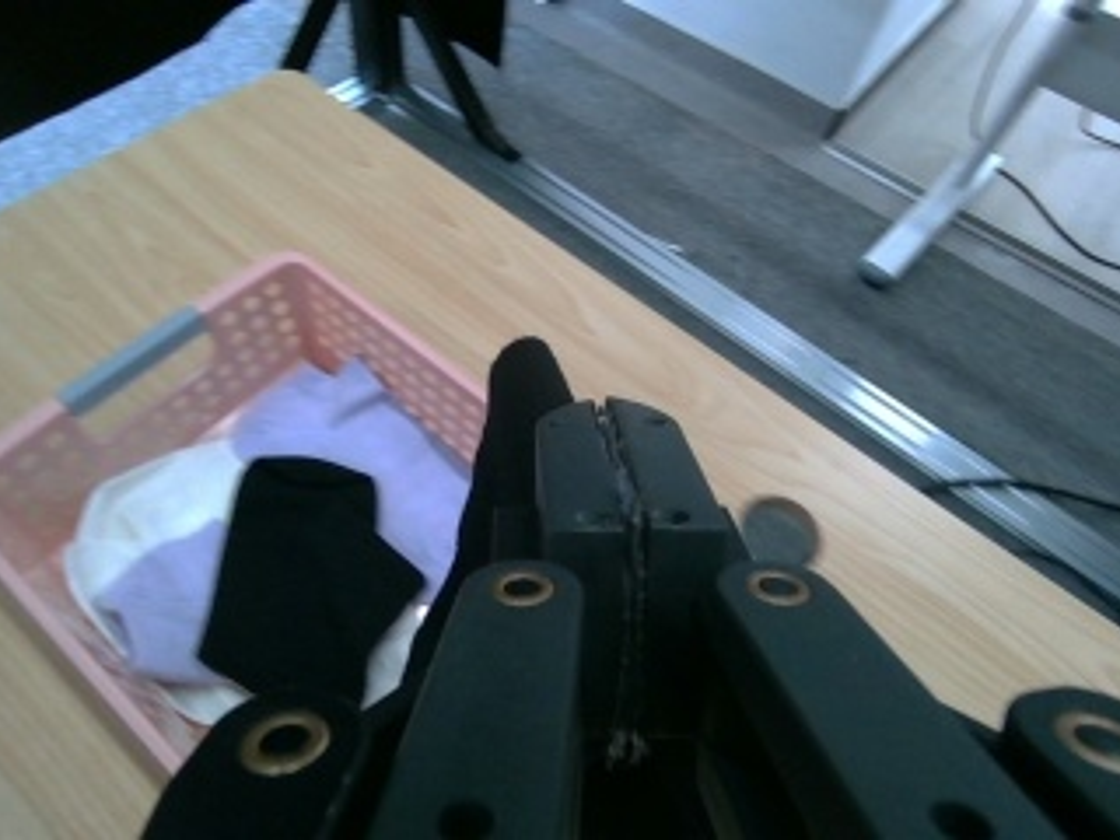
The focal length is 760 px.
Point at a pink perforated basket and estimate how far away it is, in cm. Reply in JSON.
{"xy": [281, 320], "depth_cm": 44.9}
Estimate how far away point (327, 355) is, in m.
0.47
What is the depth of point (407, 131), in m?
1.52
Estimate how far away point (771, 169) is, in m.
1.54
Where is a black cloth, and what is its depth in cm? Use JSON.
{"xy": [316, 586], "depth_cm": 38.9}
